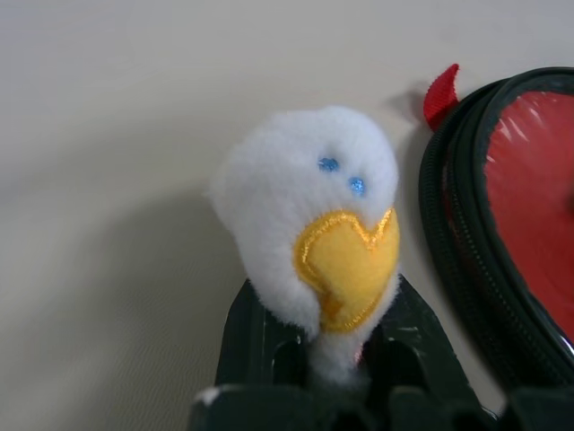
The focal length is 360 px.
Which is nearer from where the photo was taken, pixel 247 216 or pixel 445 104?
pixel 247 216

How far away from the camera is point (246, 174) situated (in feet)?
0.22

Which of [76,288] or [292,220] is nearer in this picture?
[292,220]

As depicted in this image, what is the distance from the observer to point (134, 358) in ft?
0.29

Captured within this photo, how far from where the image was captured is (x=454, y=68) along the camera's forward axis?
0.508ft

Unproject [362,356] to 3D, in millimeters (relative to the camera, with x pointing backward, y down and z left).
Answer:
(-66, 26, -14)

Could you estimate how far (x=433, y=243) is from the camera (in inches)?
4.73

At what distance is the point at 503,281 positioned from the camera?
0.10 m

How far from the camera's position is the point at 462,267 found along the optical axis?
0.11m

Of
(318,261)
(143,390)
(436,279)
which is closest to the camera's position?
(318,261)

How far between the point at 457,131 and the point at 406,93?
0.116 feet

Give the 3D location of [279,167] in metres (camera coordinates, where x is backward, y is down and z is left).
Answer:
(-0.065, -0.009, 0.001)

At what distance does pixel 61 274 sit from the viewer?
97 millimetres

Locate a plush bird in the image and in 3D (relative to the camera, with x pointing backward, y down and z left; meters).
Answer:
[314,216], at (-0.063, 0.000, -0.005)

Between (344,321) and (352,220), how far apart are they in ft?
0.06

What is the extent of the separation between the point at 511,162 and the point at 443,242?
0.05m

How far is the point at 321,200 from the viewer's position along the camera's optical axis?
0.207 ft

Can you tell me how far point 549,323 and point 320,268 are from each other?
7.8cm
